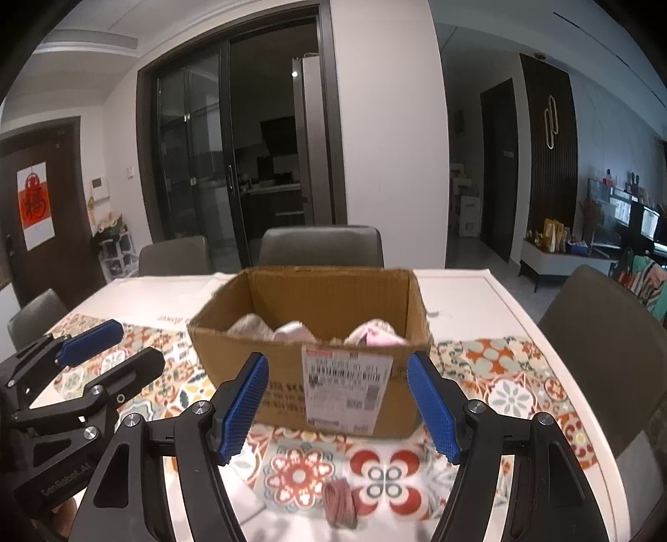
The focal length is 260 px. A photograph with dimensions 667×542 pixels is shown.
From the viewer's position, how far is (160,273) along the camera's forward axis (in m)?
0.80

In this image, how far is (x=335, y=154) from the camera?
4.175ft

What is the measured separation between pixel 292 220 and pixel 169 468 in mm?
3387

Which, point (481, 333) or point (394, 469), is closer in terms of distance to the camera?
point (394, 469)

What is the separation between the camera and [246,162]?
3.31 m

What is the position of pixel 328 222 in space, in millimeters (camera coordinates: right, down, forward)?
(-56, -407, 1568)

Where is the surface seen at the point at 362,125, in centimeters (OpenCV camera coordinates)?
(13.2, -86.4, 117.3)

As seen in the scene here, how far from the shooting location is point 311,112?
1319 mm

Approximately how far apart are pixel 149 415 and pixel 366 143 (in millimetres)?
1420

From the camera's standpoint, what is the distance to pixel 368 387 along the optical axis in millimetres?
211

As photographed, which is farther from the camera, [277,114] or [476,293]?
[277,114]

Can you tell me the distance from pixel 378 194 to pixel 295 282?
1160 millimetres

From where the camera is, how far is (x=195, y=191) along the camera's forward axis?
1.56 metres

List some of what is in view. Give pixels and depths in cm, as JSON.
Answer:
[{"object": "small pinkish-red coil", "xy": [340, 503], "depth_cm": 16.8}, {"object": "table", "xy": [467, 292], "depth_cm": 54.3}, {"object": "white cloth", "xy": [246, 496], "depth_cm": 19.1}]

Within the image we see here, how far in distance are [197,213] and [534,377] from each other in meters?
2.02

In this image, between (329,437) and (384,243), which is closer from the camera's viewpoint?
(329,437)

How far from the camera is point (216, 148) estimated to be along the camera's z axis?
4.623ft

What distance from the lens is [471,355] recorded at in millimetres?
361
